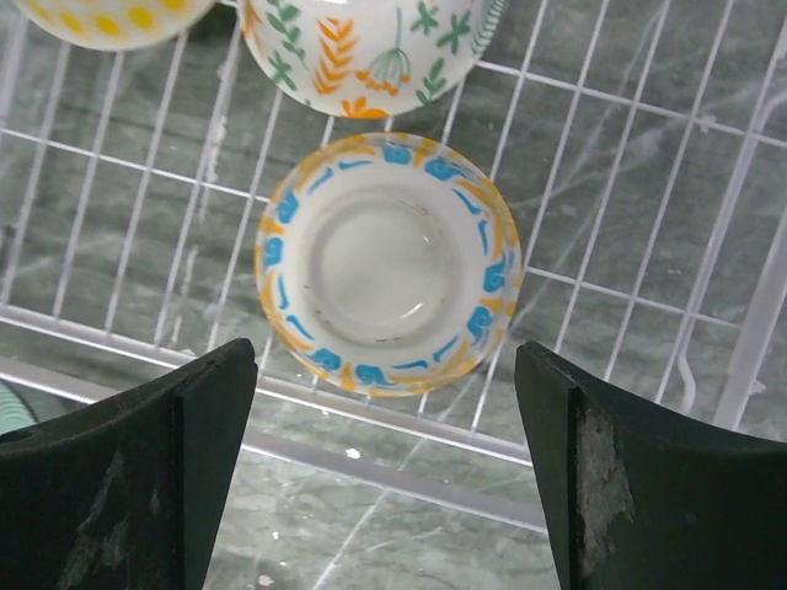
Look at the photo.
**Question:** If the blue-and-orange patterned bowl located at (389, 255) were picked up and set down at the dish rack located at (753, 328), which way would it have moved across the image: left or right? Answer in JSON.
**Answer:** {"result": "right"}

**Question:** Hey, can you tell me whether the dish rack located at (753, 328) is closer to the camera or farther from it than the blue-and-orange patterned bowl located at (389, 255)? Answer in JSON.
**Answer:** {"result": "farther"}

